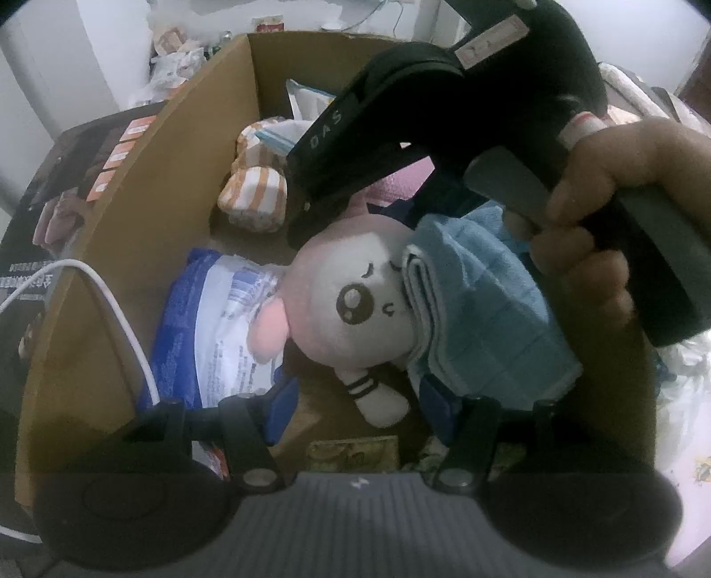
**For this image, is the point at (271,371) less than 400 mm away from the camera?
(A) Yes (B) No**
A

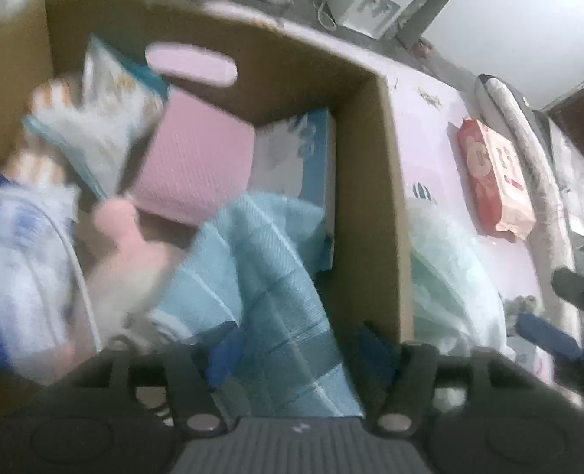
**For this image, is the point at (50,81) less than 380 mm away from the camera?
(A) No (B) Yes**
B

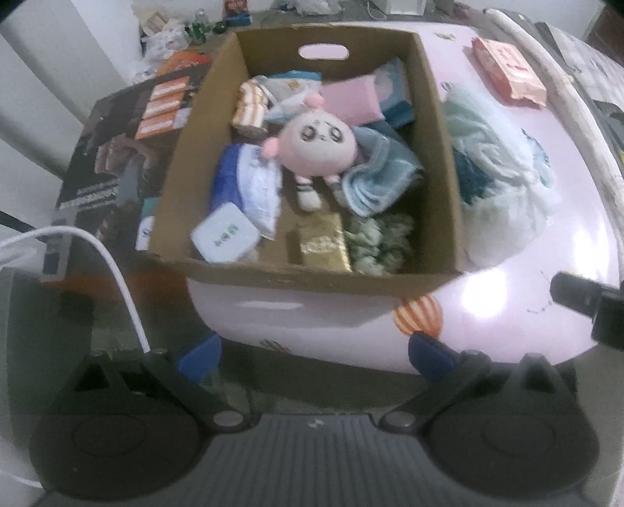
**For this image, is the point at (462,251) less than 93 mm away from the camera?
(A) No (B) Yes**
A

